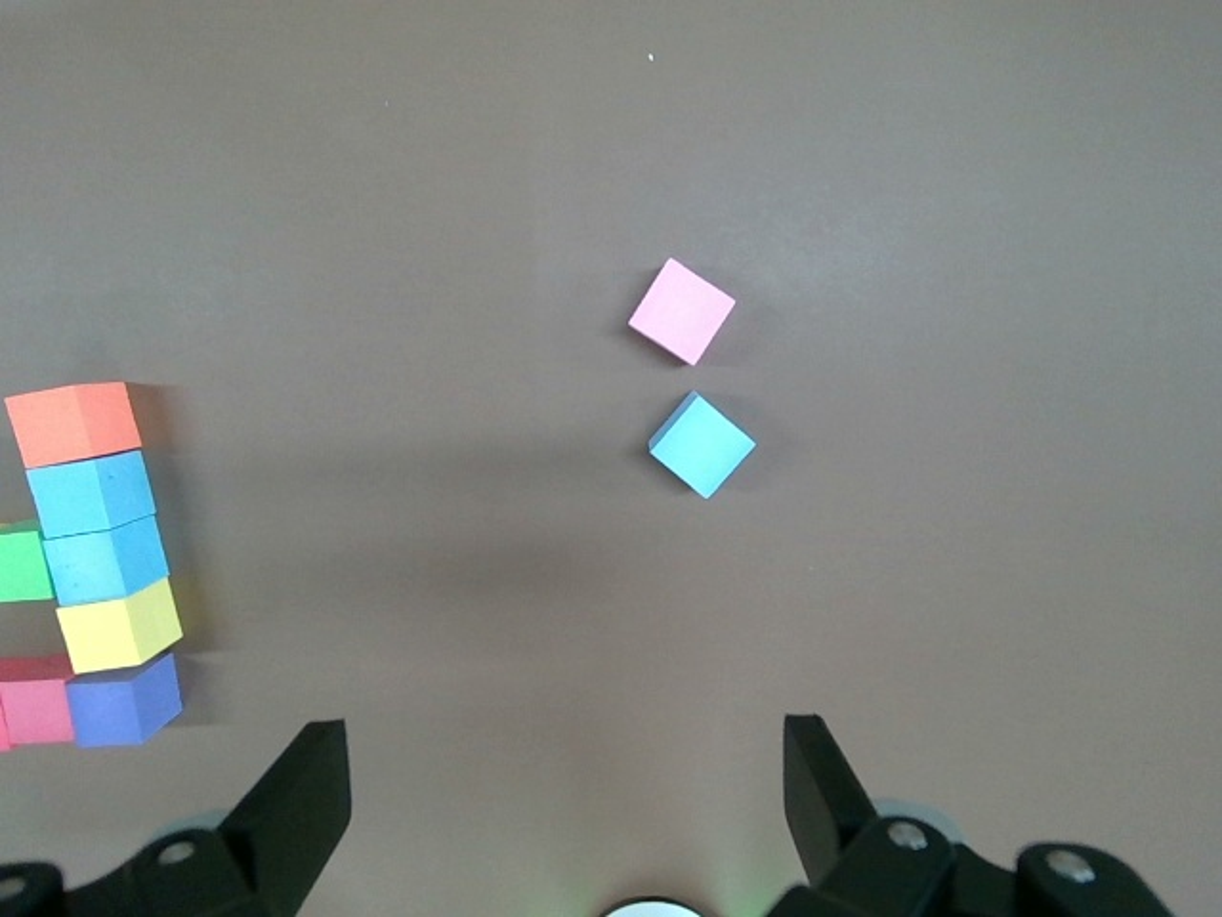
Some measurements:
To be placed on the orange block near column 73, row 421, does the yellow block near column 121, row 631 have to go down or up in the frame?
Answer:
up
Should the orange block near column 73, row 421 go left or right if it is to be horizontally centred in this photo?
Answer:
right
Can you confirm whether the pink block near column 680, row 314 is narrower than 40 millimeters? (Y/N)
Answer:
N
Relative to the pink block near column 680, row 314, tell me if the light blue block near column 100, row 564 is right or left in the image.
Answer:
left
